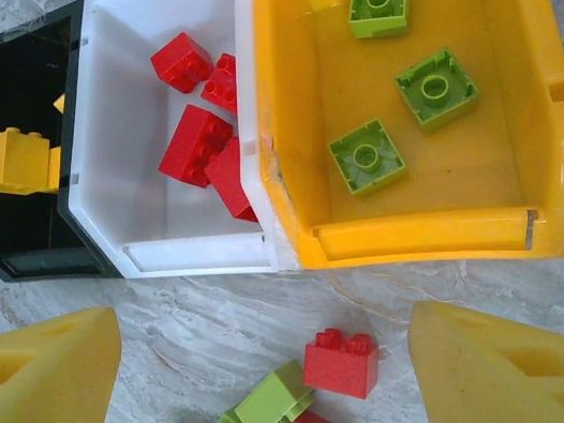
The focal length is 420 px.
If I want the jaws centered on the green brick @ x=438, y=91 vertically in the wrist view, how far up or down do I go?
Up by 1.3 cm
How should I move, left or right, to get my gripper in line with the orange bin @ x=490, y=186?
Right
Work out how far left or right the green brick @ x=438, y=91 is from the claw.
Right by 9.5 cm
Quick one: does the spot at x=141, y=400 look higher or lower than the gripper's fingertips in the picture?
Lower
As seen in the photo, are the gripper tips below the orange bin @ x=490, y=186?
Yes
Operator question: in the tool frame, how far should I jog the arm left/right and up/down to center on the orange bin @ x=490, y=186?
Right by 11.9 cm / down by 2.9 cm
